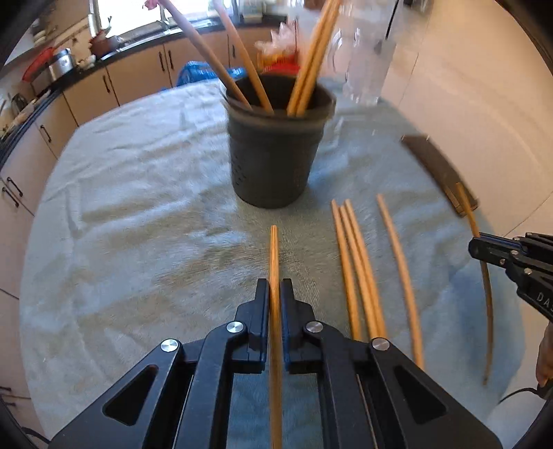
Which is farther from the spot the photo was taken from, the point at (293, 303) or the point at (263, 375)? point at (263, 375)
Relative to the camera, is the point at (174, 158) farther off than the point at (195, 120)? Answer yes or no. no
Tell me the distance from the camera to the point at (288, 203). Measure in centimetres. Number only. 19.7
Could you work out the distance between the point at (263, 375) and the point at (174, 158) (centimetres)? Number only. 24.1
Please identify which of the point at (100, 233) and the point at (149, 77) is nearest the camera. point at (100, 233)
how far between the point at (100, 233) and the point at (195, 120)
Measure in centimetres. Number only. 20.5
